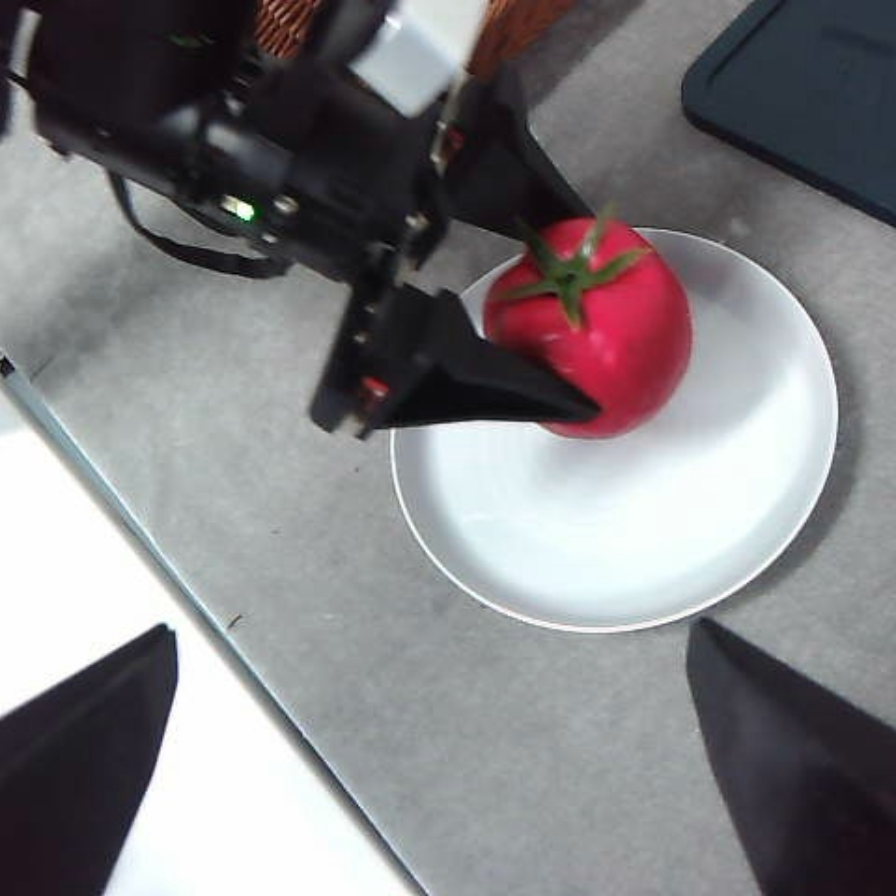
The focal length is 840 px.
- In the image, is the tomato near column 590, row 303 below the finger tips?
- no
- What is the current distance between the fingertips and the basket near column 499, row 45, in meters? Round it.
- 0.41 m
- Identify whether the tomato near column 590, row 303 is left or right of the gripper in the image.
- right
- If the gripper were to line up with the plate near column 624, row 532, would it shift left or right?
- right
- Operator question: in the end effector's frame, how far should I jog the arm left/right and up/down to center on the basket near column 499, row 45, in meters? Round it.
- right: 0.04 m; up: 0.11 m
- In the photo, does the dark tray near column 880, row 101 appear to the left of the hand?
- no
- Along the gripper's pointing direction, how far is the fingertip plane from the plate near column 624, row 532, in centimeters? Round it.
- 21 cm
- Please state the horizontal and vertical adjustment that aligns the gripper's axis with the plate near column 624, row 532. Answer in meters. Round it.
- right: 0.08 m; down: 0.09 m
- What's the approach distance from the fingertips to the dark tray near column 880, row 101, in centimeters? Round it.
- 31 cm
